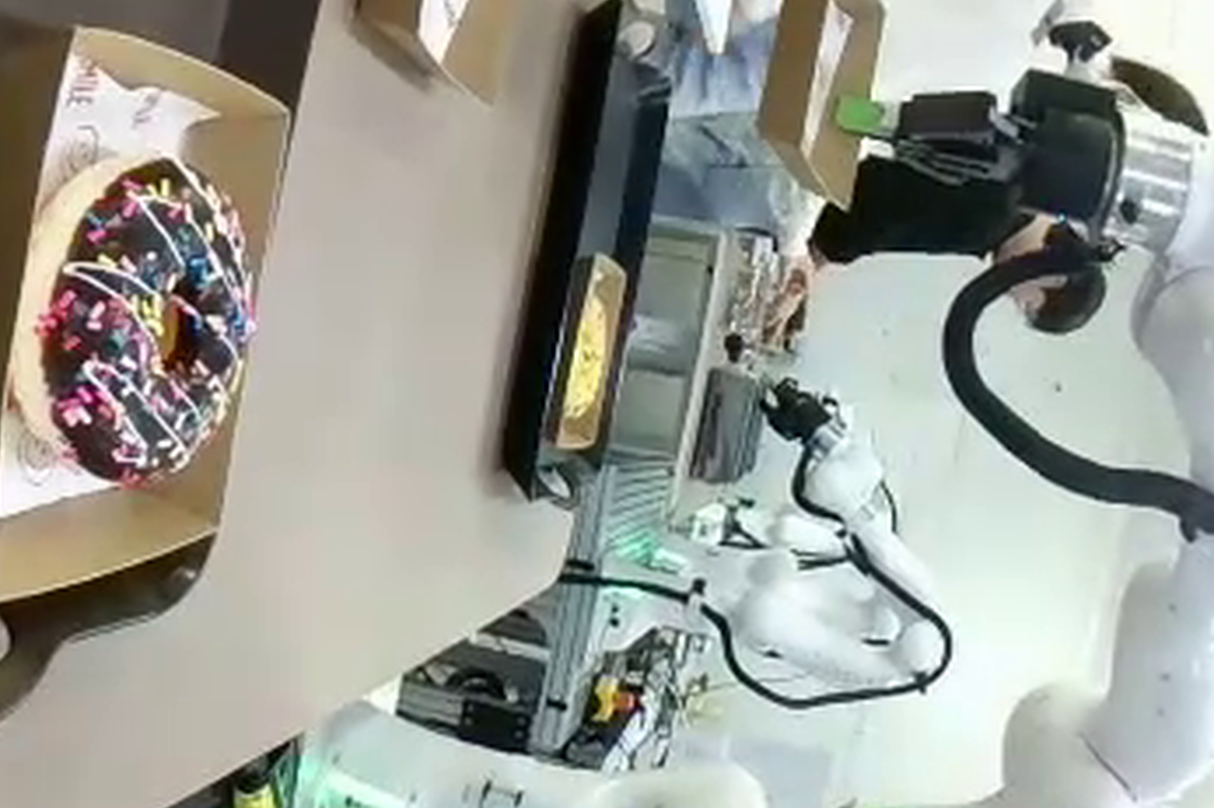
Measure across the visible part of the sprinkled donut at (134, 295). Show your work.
Actual size ≈ 9.0 cm
Edges: (115, 482), (156, 159)
Apparent size = √((156 − 115)² + (482 − 159)²) = 326 px
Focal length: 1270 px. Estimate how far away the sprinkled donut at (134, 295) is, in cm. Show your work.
Depth = focal length × actual size ÷ apparent size = 1270 × 9.0 ÷ 326 = 35.1 cm
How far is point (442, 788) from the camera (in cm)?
108.9
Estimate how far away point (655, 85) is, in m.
1.154
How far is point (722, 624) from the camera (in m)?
2.703
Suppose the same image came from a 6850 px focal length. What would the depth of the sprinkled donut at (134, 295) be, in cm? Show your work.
Depth = focal length × actual size ÷ apparent size = 6850 × 9.0 ÷ 326 = 189.1 cm
